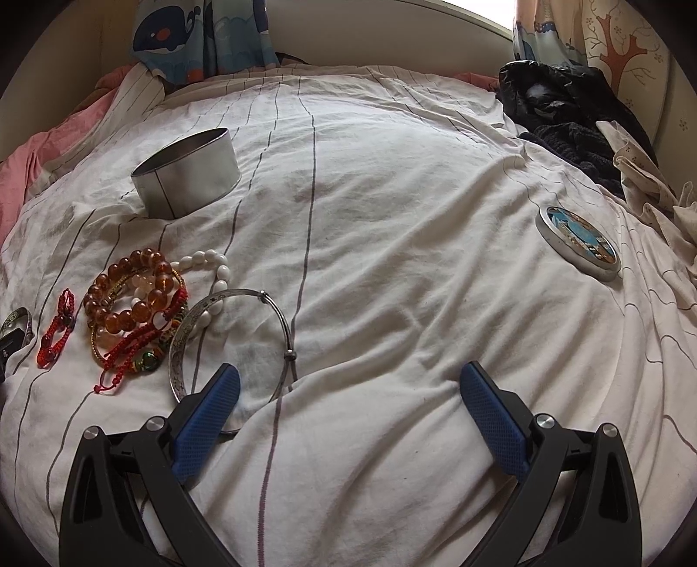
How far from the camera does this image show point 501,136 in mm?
399

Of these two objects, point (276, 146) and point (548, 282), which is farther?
point (276, 146)

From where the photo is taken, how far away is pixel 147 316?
10.9cm

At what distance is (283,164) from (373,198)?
0.312ft

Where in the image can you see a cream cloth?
[645,173]

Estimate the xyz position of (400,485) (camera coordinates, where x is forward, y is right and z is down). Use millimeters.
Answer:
(72, 17, 64)

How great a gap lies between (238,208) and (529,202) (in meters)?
0.270

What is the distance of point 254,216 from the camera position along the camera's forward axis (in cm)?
17.1

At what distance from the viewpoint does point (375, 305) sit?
0.415 ft

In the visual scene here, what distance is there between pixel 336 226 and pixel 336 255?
24 mm

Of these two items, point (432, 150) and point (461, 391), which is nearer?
point (461, 391)

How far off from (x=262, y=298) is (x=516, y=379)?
0.128 m

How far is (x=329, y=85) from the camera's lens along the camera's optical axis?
0.557 metres

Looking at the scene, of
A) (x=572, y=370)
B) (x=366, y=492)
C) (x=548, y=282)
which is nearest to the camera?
(x=366, y=492)

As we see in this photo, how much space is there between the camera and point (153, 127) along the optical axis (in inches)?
15.78

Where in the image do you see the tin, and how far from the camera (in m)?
[186, 178], 0.163 m

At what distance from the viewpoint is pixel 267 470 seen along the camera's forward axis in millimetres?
69

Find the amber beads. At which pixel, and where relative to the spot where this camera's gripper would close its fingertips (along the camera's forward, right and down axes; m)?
[125, 283], offset (0.001, -0.148, -0.043)

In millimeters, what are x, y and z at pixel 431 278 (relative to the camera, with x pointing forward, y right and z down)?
(139, 43, -7)

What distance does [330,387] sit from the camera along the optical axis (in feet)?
0.321
